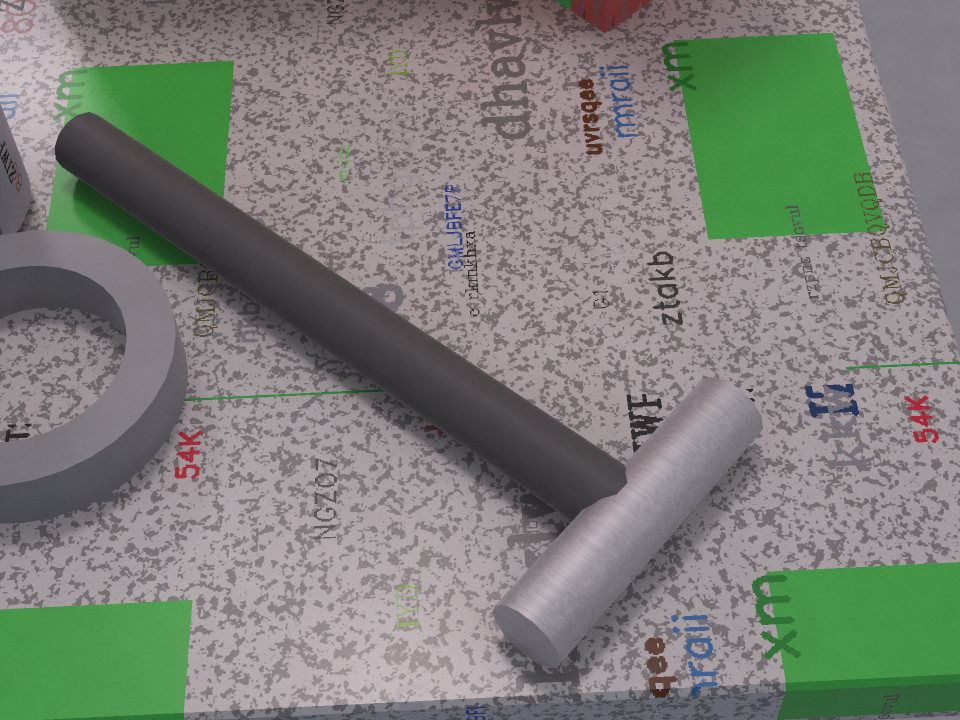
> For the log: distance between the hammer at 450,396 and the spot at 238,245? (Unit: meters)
I get 0.103 metres.
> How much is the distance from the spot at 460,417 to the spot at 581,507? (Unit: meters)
It comes to 0.052 metres.
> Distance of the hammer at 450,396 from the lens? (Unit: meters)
Its depth is about 0.507 metres.
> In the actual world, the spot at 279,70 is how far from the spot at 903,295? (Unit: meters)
0.271 metres
